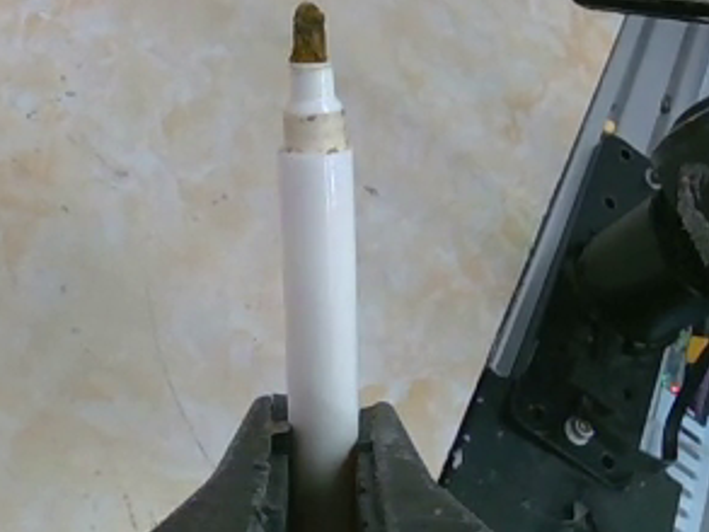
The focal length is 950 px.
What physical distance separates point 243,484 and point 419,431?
0.300m

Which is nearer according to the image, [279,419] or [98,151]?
[279,419]

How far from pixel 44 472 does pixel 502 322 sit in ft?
0.738

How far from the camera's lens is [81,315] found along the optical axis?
35.0 cm

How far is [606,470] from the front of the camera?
426mm

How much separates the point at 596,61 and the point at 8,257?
1.220ft

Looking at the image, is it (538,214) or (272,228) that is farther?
(538,214)

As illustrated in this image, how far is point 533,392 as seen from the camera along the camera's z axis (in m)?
0.427

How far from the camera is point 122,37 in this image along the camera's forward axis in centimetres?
41.4

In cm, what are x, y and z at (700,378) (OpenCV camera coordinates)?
(17.4, 5.7, 48.0)

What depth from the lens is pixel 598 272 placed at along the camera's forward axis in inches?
17.79

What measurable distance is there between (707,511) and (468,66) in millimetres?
257

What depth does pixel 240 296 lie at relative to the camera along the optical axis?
38.7 centimetres

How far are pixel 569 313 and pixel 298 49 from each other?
1.213ft

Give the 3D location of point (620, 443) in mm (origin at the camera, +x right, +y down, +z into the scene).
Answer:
(122, 82, 435)

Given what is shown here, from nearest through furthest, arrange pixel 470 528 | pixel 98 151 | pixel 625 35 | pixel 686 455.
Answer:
pixel 470 528 → pixel 98 151 → pixel 686 455 → pixel 625 35

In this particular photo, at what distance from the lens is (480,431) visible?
41.2 cm

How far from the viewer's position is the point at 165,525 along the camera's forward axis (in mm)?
94

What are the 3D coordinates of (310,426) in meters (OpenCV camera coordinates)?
(-0.006, 0.020, 0.119)

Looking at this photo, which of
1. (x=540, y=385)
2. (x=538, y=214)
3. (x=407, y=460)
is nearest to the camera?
(x=407, y=460)

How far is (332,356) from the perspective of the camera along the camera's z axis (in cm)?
11.6

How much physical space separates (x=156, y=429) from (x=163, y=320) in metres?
0.044

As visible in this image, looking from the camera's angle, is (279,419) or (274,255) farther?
(274,255)
